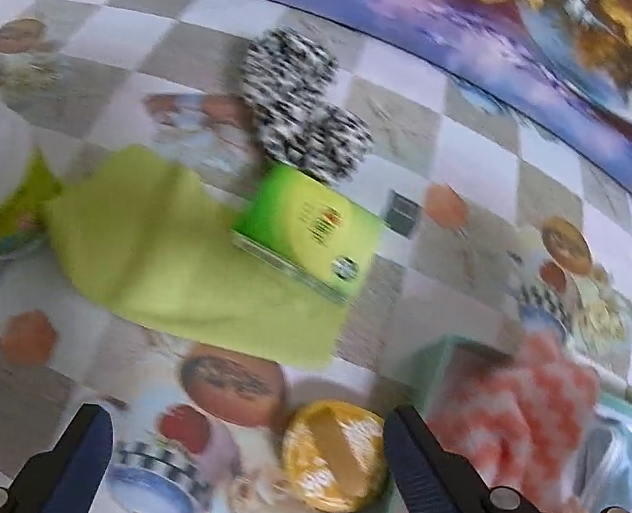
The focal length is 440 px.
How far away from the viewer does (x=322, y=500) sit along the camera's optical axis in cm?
17.2

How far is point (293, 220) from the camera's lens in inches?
8.16

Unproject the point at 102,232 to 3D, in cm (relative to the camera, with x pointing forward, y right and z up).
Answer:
(20.6, -10.9, 1.4)

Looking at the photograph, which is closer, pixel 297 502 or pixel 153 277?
pixel 297 502

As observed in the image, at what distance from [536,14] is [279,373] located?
0.304 metres

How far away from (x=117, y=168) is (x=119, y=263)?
2.30 inches

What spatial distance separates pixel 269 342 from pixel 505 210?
18.0cm

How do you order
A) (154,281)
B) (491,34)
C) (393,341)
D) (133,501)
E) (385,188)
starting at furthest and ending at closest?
1. (491,34)
2. (385,188)
3. (393,341)
4. (154,281)
5. (133,501)

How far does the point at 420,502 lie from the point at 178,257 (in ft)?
0.541

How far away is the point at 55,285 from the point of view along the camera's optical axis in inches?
7.58

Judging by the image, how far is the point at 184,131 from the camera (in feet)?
0.793

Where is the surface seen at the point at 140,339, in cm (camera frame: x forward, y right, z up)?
(19.4, -8.4, -3.9)

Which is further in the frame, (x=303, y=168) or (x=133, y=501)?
(x=303, y=168)

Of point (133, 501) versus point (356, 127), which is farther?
point (356, 127)

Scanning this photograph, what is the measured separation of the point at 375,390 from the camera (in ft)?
0.694

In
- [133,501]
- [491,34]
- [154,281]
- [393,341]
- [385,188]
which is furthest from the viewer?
[491,34]

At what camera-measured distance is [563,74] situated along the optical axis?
11.09 inches

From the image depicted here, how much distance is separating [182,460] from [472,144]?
0.879 ft

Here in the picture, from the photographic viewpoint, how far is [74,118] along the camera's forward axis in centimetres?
23.0

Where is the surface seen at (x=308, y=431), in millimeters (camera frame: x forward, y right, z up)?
(183, -2, -77)

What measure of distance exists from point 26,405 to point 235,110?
20.5cm

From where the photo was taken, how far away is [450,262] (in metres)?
0.249

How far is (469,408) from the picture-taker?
0.594 ft
